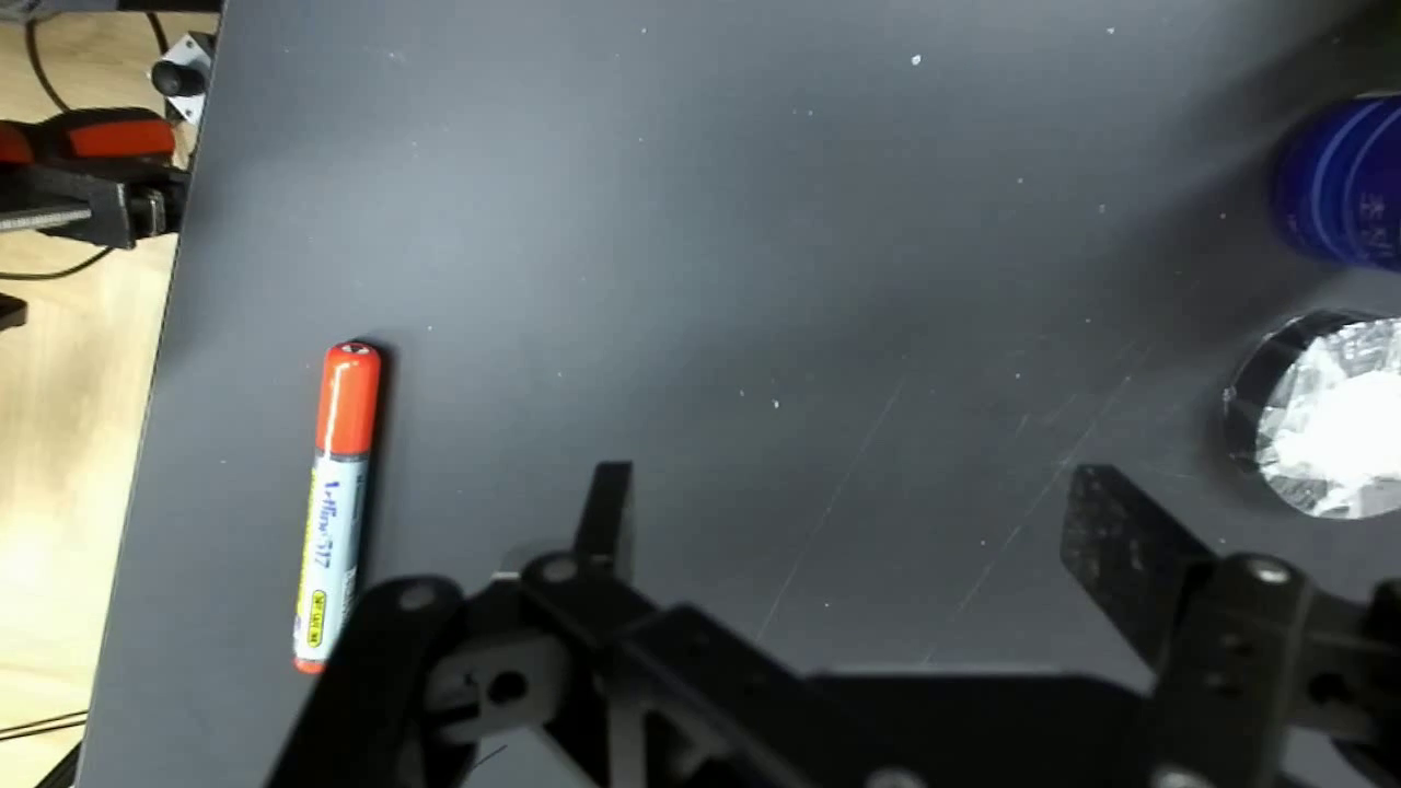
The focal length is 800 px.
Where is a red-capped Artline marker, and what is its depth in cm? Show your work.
Pixel: (342, 472)
Edges: (309, 505), (362, 511)
Size in the image = √((362 − 309)² + (511 − 505)²) = 53 px
Physical size ≈ 1.8 cm
Depth = focal length × physical size / size in the image = 800 × 1.8 / 53 = 27.2 cm
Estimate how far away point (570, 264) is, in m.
0.277
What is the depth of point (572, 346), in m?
0.286
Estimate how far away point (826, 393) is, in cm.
28.9
